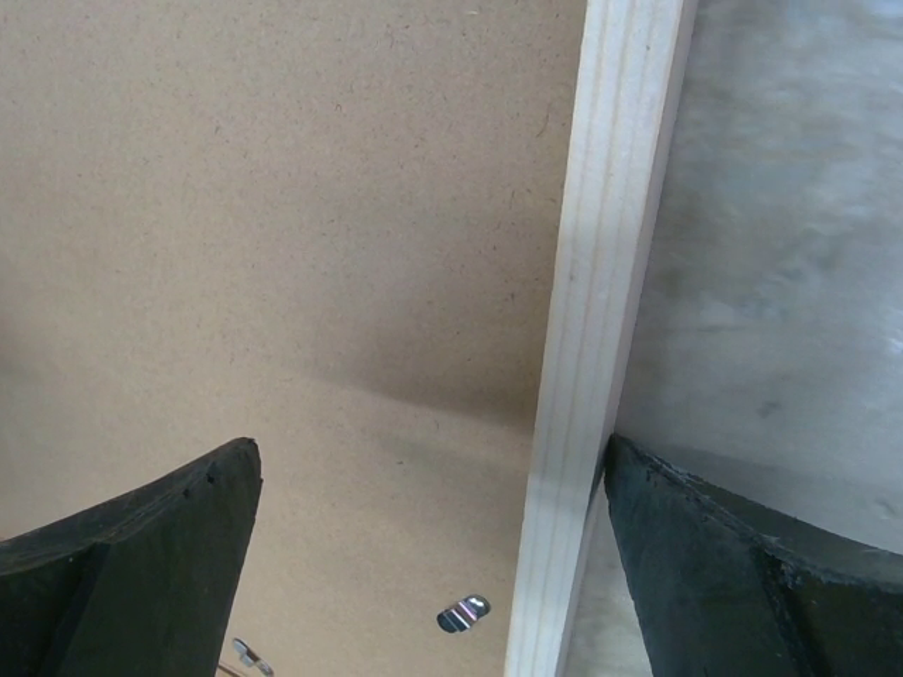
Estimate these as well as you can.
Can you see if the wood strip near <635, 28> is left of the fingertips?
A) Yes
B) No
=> B
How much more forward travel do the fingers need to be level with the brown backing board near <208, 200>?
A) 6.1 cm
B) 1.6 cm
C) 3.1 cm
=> A
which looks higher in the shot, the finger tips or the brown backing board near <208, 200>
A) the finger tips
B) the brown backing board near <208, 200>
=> B
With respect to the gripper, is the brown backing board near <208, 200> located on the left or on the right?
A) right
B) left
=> B
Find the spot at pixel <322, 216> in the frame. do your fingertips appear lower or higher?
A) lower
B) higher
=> A
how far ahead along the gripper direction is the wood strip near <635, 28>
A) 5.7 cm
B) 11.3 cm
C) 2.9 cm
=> C
